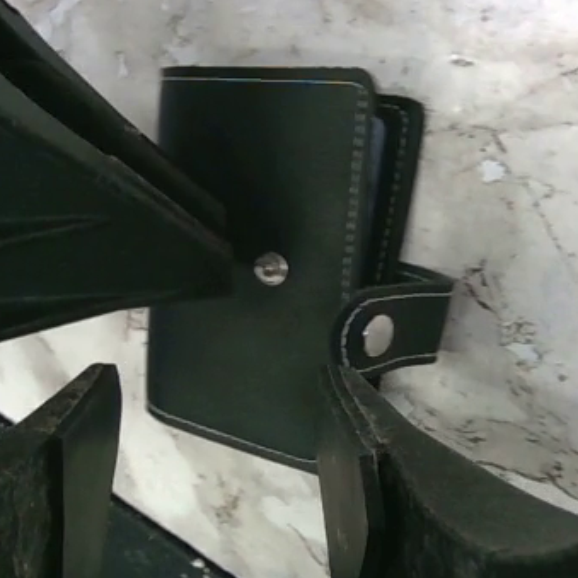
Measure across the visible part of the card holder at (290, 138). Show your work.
Actual size ≈ 10.4 cm
Edge pixels: (291, 465), (312, 68)
Size in pixels = √((312 − 291)² + (465 − 68)²) = 398 px
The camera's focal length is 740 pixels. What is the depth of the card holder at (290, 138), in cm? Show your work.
Depth = focal length × actual size ÷ size in pixels = 740 × 10.4 ÷ 398 = 19.3 cm
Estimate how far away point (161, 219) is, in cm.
16.7
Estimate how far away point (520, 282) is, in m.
0.18
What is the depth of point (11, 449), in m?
0.10
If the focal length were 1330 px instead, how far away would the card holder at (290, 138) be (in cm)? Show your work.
Depth = focal length × actual size ÷ size in pixels = 1330 × 10.4 ÷ 398 = 34.8 cm
